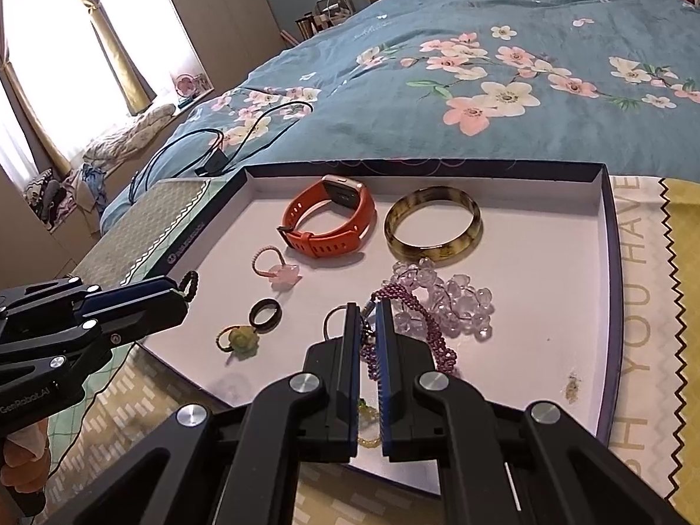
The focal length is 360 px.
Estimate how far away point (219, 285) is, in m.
0.256
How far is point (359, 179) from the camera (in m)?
0.272
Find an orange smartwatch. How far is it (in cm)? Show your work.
Location: (340, 190)
Edge pixels: (309, 256), (348, 178)
Span in pixels = sqrt((348 - 309)^2 + (256 - 178)^2) = 87 px
Physical span: about 6.2 cm
Distance from the camera = focal length * physical span / span in pixels = 360 * 6.2 / 87 = 25.7 cm
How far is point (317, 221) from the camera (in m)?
0.276
